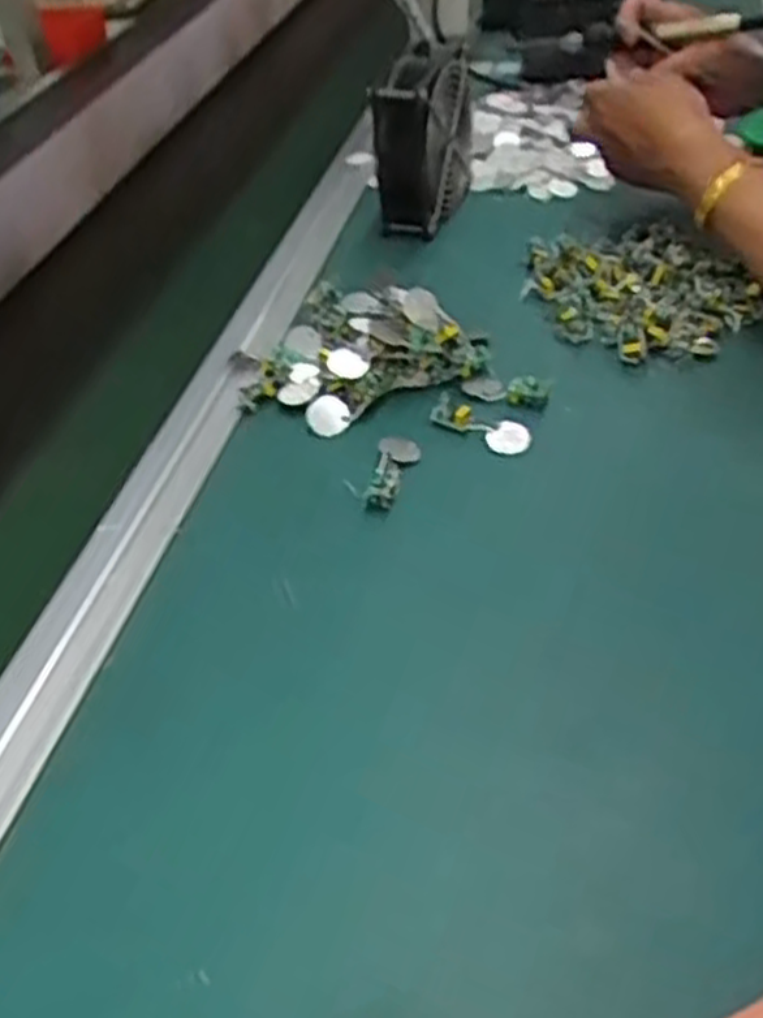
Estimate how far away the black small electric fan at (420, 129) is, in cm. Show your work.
Opposite edges: (417, 44), (429, 239)
Actual size ≈ 15.8 cm
Size in pixels = √((429 - 417)² + (239 - 44)²) = 195 px
Focal length ≈ 1000 px
Depth = focal length · actual size / size in pixels = 1000 · 15.8 / 195 = 81.0 cm
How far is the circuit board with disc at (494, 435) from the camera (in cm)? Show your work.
Opposite edges: (434, 406), (529, 447)
Actual size ≈ 6.1 cm
Size in pixels = √((529 - 434)² + (447 - 406)²) = 103 px
Depth = focal length · actual size / size in pixels = 1000 · 6.1 / 103 = 59.2 cm
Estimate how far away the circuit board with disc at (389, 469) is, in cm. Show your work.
Opposite edges: (403, 437), (382, 511)
Actual size ≈ 4.4 cm
Size in pixels = √((403 - 382)² + (511 - 437)²) = 77 px
Depth = focal length · actual size / size in pixels = 1000 · 4.4 / 77 = 57.1 cm
